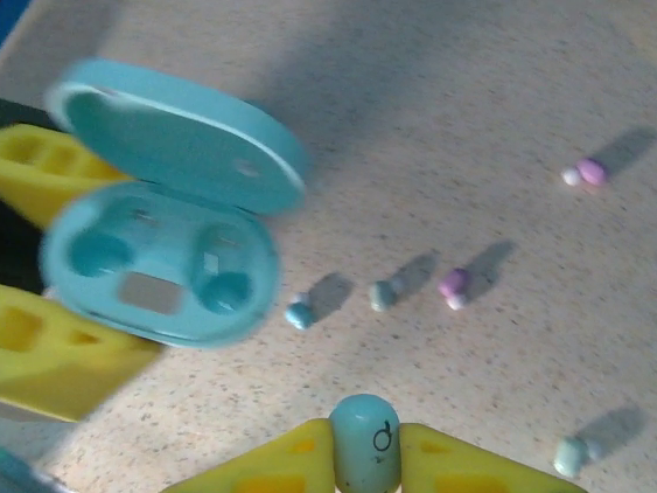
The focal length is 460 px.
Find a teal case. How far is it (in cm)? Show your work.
Location: (165, 256)
Edge pixels: (124, 331), (192, 83)
Size in pixels = √((192 - 124)² + (331 - 83)²) = 257 px
Physical size ≈ 6.0 cm
Distance from the camera = focal length · physical size / size in pixels = 460 · 6.0 / 257 = 10.7 cm
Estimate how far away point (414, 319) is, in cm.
31.2
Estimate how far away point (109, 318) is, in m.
0.110
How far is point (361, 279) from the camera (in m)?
0.330
